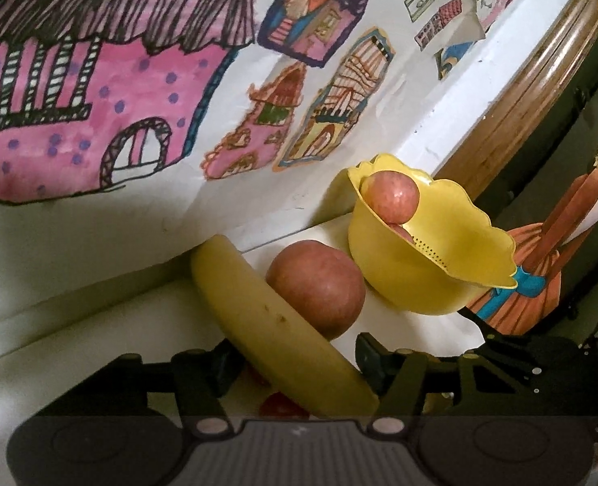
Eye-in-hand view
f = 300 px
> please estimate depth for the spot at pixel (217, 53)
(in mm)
76 mm from the camera.
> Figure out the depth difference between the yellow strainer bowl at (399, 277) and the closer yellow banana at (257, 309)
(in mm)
That's about 146 mm.
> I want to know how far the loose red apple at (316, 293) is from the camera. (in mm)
That's 171 mm.
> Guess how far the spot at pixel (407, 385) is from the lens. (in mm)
Estimated at 74 mm.
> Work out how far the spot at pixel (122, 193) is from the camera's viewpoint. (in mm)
86 mm from the camera.
